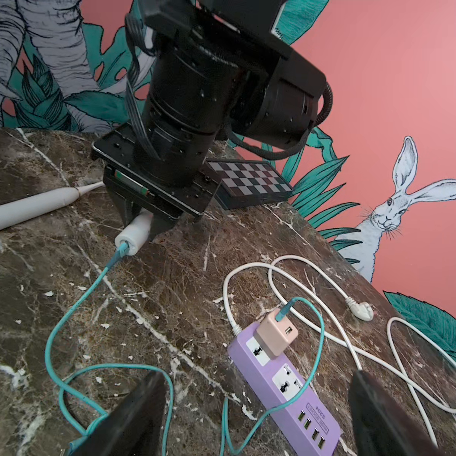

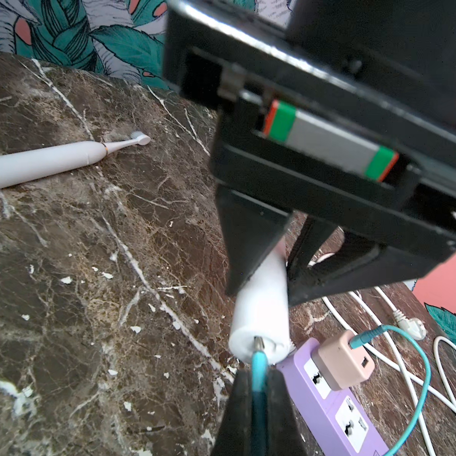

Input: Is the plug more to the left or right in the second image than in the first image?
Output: right
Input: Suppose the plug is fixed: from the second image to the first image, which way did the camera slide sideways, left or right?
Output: right
